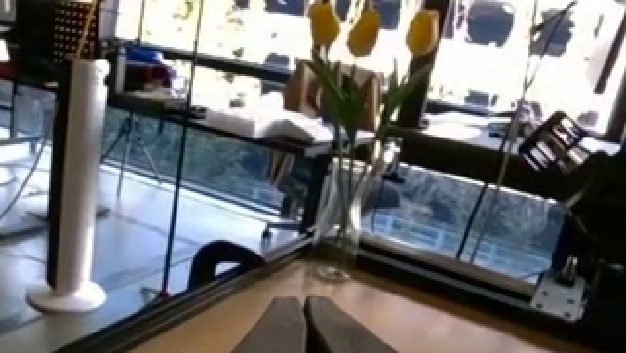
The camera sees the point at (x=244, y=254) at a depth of 71.2 centimetres.
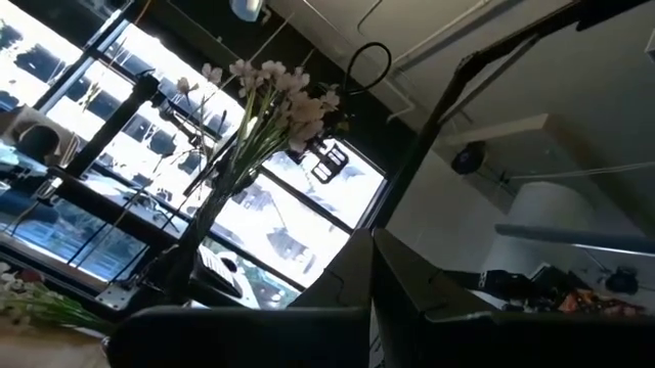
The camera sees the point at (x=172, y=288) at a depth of 68.0 centimetres.
